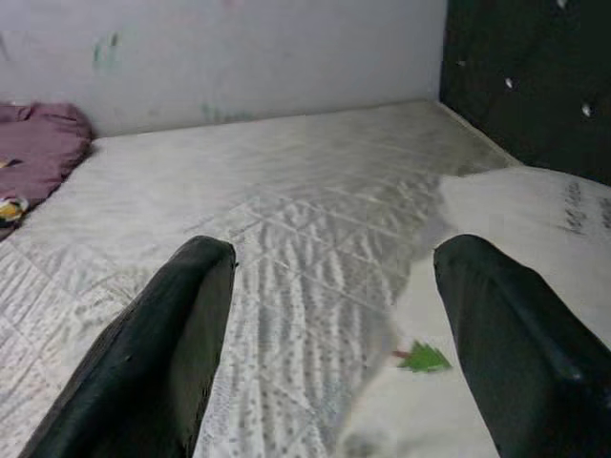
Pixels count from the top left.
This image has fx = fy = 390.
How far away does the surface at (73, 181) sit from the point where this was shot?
Maybe 108.5 cm.
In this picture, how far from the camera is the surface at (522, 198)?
It's roughly 53.6 cm from the lens.
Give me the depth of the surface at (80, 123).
Estimated at 129.2 cm.
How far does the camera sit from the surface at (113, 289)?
Roughly 69.7 cm.
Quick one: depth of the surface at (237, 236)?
It's roughly 79.5 cm from the lens.
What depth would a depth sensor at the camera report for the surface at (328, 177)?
I'd say 96.3 cm.
